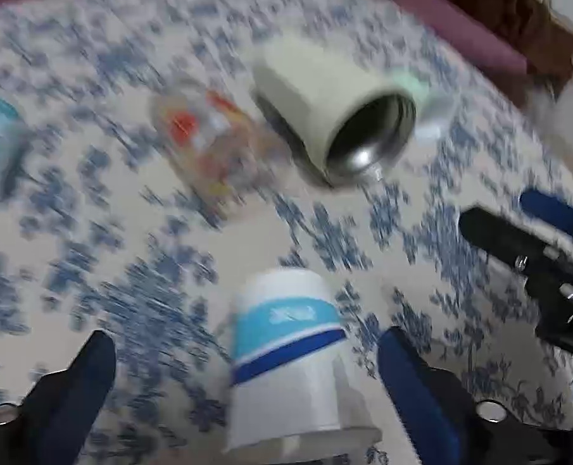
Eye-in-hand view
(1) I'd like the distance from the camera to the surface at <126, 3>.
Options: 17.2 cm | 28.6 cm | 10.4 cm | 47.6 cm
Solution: 47.6 cm
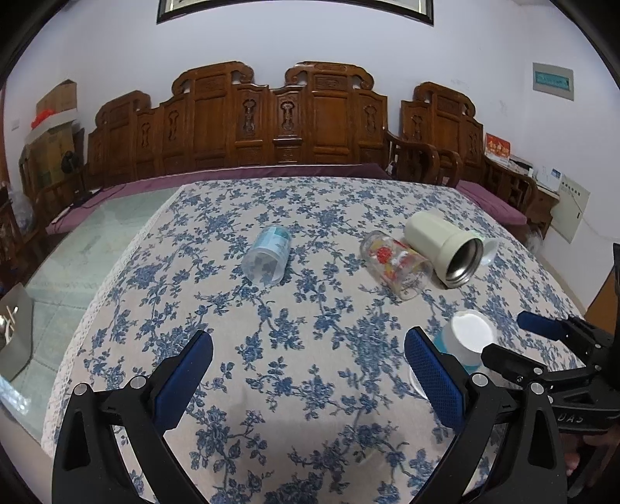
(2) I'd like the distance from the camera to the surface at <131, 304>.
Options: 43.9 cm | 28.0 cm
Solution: 28.0 cm
